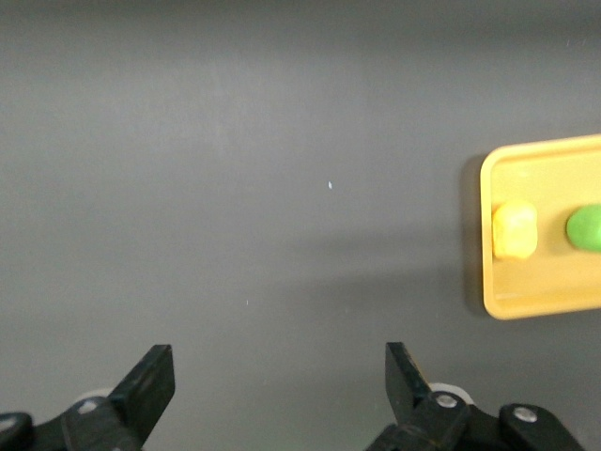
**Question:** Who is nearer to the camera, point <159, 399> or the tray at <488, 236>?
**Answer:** point <159, 399>

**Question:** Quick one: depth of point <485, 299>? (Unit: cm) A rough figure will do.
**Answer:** approx. 56 cm

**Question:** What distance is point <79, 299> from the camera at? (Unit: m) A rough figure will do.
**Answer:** approx. 0.57 m

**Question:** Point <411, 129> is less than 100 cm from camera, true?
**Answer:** yes

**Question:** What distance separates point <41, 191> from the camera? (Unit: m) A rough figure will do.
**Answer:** approx. 0.54 m

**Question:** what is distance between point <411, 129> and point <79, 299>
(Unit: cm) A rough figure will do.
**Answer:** approx. 57 cm

